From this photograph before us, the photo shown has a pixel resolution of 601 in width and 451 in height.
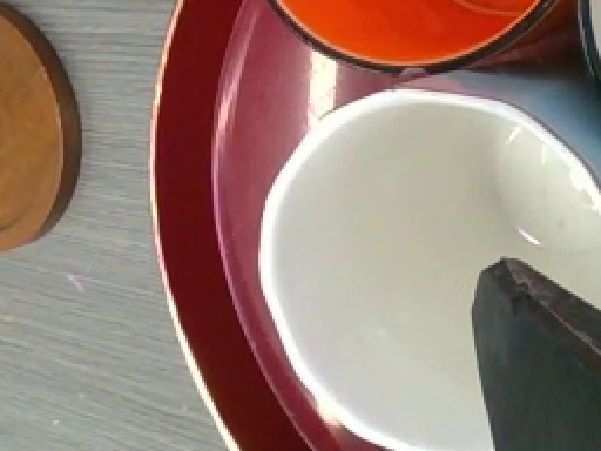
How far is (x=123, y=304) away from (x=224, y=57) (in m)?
0.120

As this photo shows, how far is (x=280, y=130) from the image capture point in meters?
0.358

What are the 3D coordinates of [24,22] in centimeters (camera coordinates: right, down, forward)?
(-11.3, -8.3, 40.4)

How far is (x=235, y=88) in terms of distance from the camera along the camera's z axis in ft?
1.188

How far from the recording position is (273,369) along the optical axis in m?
0.384

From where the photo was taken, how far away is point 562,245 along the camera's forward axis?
0.302 metres

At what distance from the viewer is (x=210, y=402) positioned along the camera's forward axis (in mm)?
371

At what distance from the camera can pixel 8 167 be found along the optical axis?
0.421 metres

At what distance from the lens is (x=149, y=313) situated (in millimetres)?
412

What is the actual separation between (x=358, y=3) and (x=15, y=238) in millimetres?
220

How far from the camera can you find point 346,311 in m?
0.237

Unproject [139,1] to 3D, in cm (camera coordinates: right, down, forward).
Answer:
(-6.1, -8.5, 37.7)

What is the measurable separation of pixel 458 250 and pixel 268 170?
11.3cm

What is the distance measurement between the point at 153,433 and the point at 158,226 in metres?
0.108

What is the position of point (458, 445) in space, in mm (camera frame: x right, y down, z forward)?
(33, 46, 221)

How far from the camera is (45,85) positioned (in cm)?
39.7
